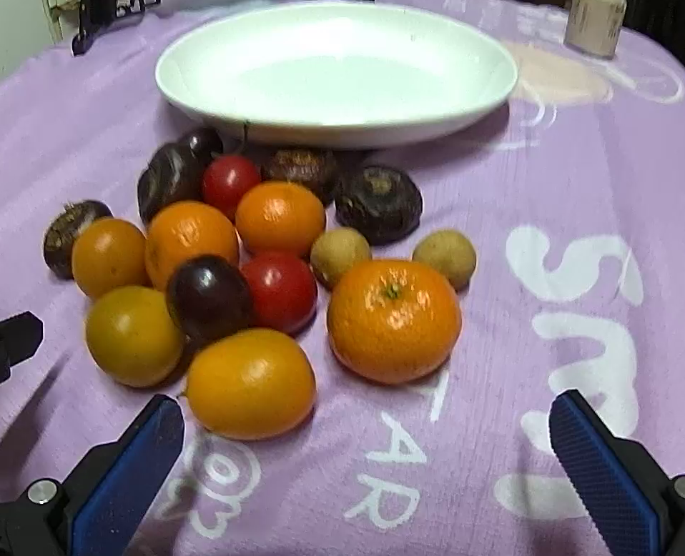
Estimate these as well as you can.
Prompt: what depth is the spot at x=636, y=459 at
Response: 6.9 centimeters

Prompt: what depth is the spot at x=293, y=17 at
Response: 35.7 centimeters

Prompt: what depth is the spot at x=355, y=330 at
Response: 13.7 centimeters

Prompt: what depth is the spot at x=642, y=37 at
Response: 46.7 centimeters

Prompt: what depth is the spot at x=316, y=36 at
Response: 35.7 centimeters

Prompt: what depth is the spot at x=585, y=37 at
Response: 38.5 centimeters

